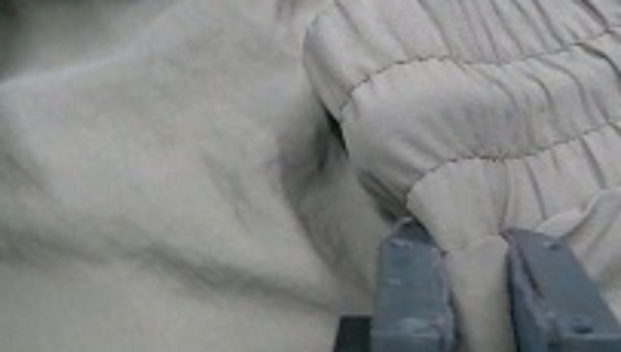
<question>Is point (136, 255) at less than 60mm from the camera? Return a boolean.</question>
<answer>False</answer>
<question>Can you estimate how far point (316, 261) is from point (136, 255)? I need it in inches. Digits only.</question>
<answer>1.0</answer>
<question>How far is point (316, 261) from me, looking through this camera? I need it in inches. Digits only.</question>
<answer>4.0</answer>
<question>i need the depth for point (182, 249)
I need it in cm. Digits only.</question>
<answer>10.3</answer>
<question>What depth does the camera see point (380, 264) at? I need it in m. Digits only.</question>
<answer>0.091</answer>
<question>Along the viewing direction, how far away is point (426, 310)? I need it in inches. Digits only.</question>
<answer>3.0</answer>
